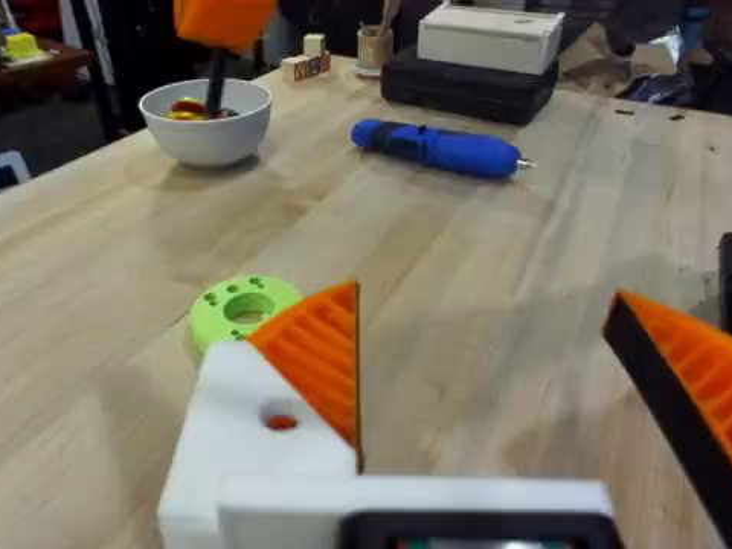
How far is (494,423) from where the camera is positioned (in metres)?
0.36

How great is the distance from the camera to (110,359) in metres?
0.40

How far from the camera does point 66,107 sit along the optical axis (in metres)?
3.33

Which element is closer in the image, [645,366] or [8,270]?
[645,366]

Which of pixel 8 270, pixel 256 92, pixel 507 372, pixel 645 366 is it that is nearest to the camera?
pixel 645 366

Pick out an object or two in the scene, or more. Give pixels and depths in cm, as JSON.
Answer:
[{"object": "blue screwdriver", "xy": [439, 147], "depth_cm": 64.4}, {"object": "lime-green holder", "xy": [241, 310], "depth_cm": 43.4}]

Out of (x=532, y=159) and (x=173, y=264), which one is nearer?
(x=173, y=264)

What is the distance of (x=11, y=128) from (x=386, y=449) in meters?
3.46

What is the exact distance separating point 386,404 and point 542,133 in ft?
1.76

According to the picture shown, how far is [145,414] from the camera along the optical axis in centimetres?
35.8

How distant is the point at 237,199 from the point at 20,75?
42.05 inches

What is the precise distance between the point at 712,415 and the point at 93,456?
322 millimetres

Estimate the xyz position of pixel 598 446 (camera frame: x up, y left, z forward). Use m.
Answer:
(-0.107, -0.144, 0.349)

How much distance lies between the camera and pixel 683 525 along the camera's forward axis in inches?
12.11

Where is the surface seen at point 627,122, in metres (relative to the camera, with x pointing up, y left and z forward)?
(0.217, -0.374, 0.809)

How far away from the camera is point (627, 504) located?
316 mm

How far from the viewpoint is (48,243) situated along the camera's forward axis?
1.705 ft

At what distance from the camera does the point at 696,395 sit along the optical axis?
16.0cm
